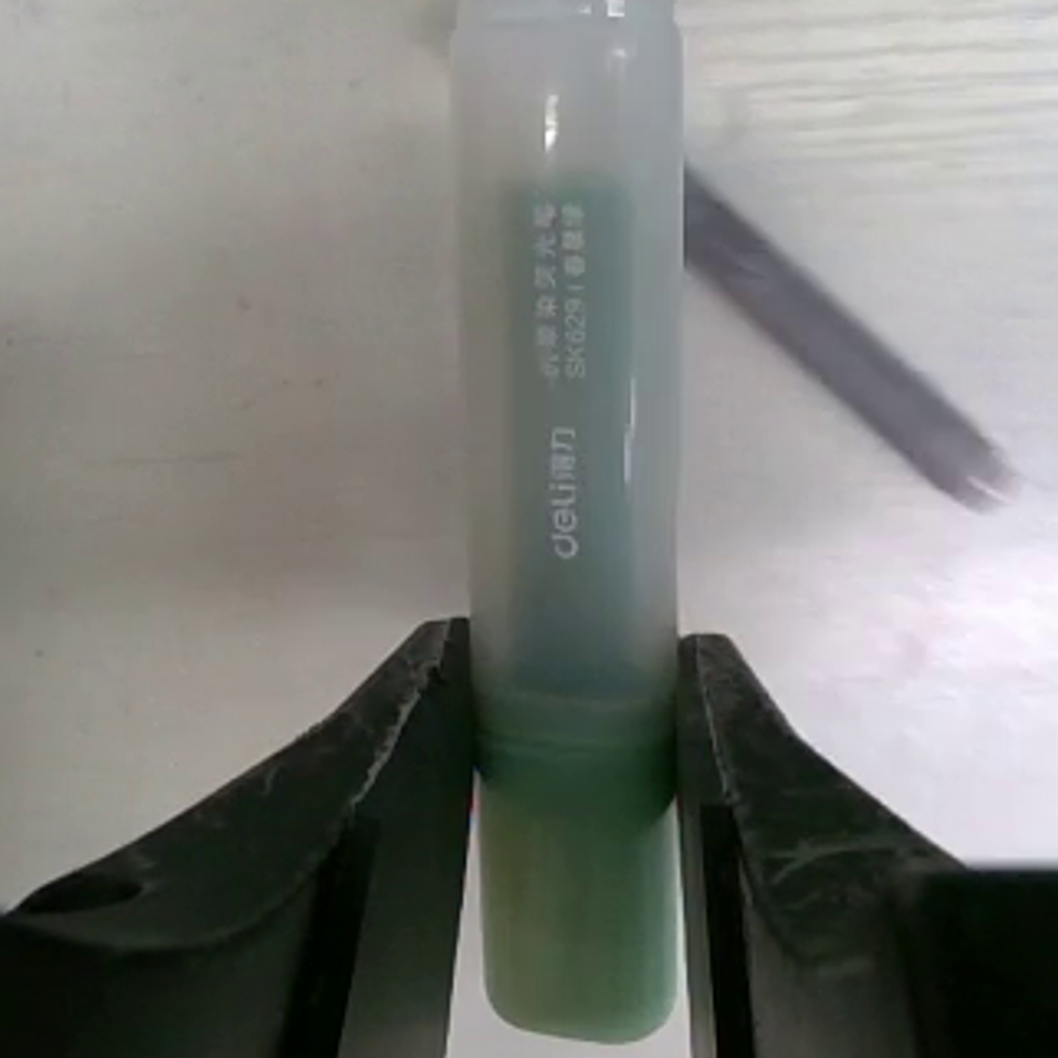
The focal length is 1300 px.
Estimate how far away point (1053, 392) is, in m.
0.214
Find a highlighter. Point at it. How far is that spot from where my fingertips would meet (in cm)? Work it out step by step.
Where the fingertips would meet: at (579, 660), depth ≈ 14.9 cm
Highlighter: at (566, 67), depth ≈ 12.1 cm
Ahead = object depth - fingertip depth = 12.1 - 14.9 = -2.8 cm
Right of the fingertips ≈ 0.0 cm
Down from the fingertips ≈ -5.9 cm
Distance = √(ahead² + right² + down²) = √((-2.8)² + 0.0² + (-5.9)²) = 6.5 cm
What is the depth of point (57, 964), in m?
0.044
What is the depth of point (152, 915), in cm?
6.9
